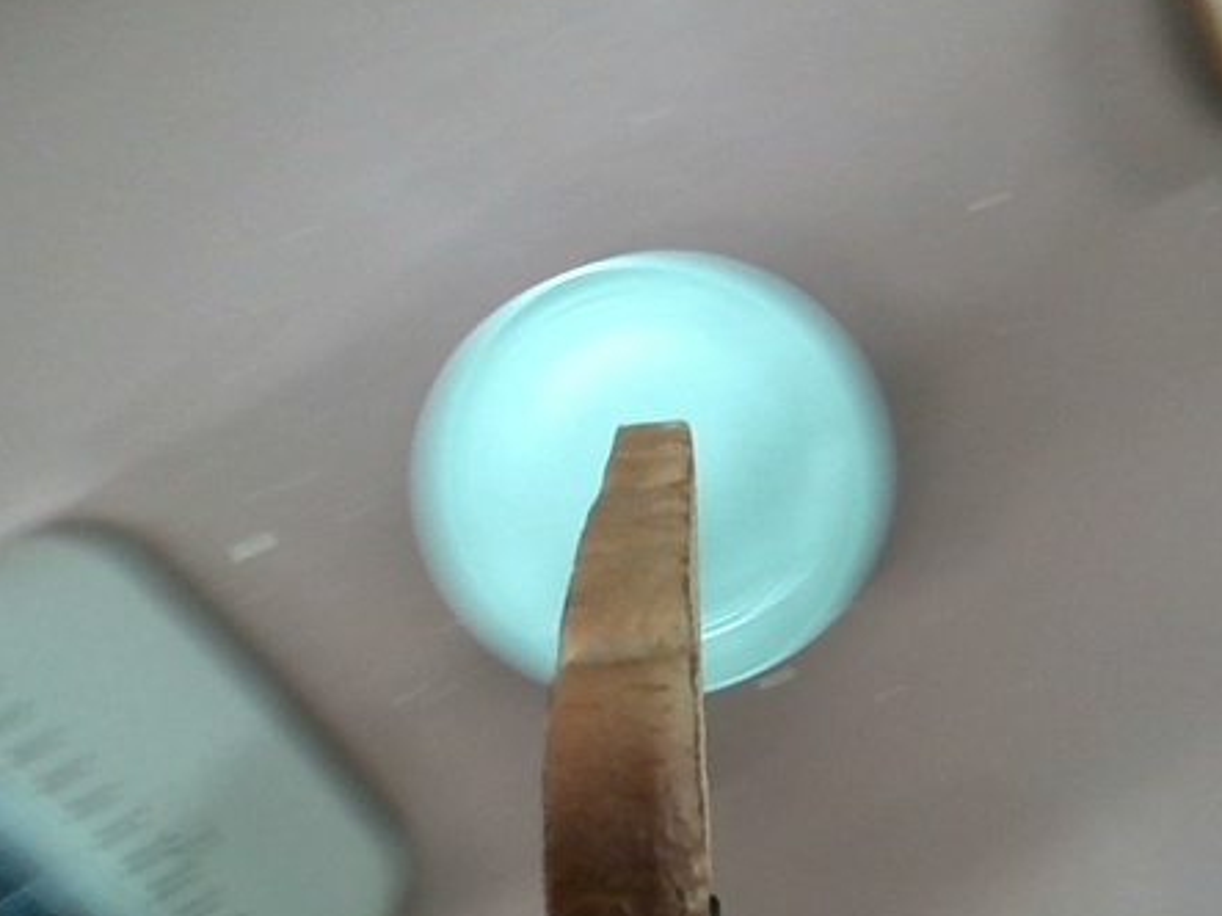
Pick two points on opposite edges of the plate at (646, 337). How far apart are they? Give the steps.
Real span ≈ 21.6 cm
Edges: (416, 456), (892, 480)
Span in the image = sqrt((892 - 416)^2 + (480 - 456)^2) = 477 px
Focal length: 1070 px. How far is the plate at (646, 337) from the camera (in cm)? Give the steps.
Depth = focal length * real span / span in the image = 1070 * 21.6 / 477 = 48.5 cm
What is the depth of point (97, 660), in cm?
39.6
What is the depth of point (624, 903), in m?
0.119
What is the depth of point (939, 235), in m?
0.465
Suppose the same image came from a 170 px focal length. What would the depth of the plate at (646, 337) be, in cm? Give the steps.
Depth = focal length * real span / span in the image = 170 * 21.6 / 477 = 7.7 cm
